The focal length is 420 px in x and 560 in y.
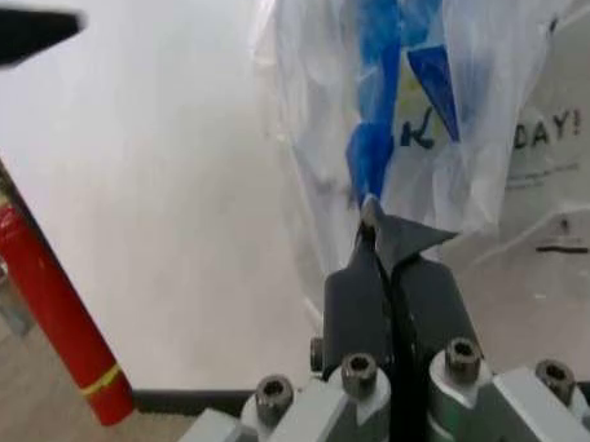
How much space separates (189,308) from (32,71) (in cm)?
36.5

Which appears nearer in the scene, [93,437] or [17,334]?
[93,437]

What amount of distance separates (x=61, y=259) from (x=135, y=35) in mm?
471

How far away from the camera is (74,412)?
113.9 cm

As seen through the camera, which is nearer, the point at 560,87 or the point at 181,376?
the point at 560,87

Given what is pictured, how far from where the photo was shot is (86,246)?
823mm

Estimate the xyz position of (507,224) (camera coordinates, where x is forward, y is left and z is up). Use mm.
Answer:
(386, -203, -2)

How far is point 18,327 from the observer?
189.3 cm

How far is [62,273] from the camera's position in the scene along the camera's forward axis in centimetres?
93.8

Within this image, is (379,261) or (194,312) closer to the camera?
(379,261)

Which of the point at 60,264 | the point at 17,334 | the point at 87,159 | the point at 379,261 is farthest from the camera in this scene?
the point at 17,334

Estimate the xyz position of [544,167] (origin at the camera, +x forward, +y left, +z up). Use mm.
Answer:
(371, -230, 37)

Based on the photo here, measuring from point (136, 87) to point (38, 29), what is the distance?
388 mm

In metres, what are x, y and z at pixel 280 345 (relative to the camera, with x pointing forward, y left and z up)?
(0.679, 0.023, -0.152)

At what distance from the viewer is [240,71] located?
523mm

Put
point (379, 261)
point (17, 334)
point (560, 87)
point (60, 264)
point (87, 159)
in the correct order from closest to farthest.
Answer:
point (379, 261)
point (560, 87)
point (87, 159)
point (60, 264)
point (17, 334)

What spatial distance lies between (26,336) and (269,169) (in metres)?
1.71

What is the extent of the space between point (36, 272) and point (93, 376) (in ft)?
0.69

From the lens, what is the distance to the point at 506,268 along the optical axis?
39.0cm

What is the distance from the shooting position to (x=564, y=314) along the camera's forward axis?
0.44 m

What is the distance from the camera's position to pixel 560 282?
383mm

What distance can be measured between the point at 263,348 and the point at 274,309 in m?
0.08

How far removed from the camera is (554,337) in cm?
45.5
